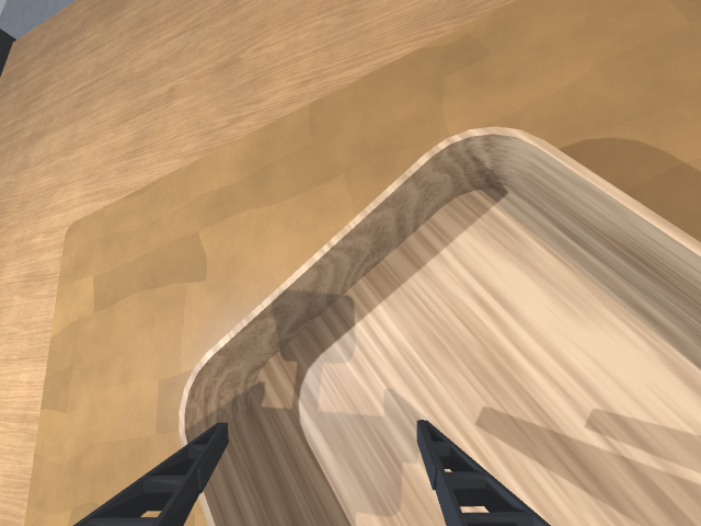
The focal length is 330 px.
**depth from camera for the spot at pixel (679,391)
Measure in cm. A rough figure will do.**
16 cm

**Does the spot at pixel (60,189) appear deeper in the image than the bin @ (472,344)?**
yep

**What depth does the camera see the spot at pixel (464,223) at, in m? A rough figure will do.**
0.22 m

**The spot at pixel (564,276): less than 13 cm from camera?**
nope

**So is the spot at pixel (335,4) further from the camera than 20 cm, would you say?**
yep

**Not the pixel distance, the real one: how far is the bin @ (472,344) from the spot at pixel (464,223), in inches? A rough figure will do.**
3 in

